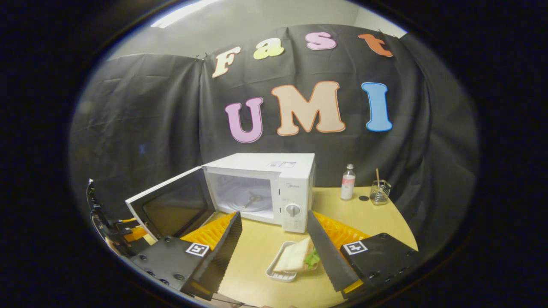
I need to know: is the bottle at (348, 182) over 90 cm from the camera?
no
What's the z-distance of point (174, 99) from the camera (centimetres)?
approx. 72.2 cm
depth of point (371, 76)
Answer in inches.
approx. 18.6 in
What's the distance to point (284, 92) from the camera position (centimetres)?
approx. 67.6 cm
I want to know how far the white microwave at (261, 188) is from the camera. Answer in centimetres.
approx. 69.7 cm
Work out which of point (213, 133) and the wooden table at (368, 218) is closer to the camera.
the wooden table at (368, 218)
